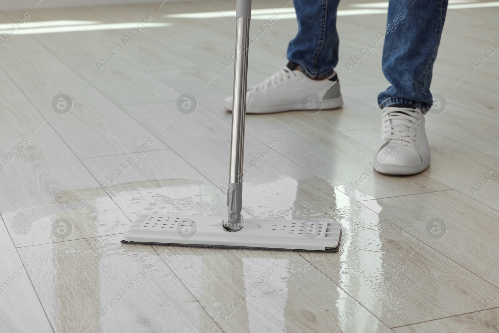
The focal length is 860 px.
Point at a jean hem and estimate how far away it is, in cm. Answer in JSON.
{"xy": [404, 102], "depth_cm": 182.0}
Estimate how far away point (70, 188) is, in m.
1.65
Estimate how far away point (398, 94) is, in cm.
182.2
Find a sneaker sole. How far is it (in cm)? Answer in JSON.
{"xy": [290, 107], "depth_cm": 211.3}
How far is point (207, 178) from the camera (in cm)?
170.0
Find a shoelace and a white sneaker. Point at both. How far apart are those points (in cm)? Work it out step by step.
Shoelace: at (275, 78), depth: about 211.6 cm
White sneaker: at (291, 94), depth: about 210.2 cm
Offset across the image: about 5.5 cm
Depth offset = 211.6 - 210.2 = 1.4 cm
Distance = sqrt(offset across the image^2 + depth offset^2) = sqrt(5.5^2 + 1.4^2) = 5.7 cm
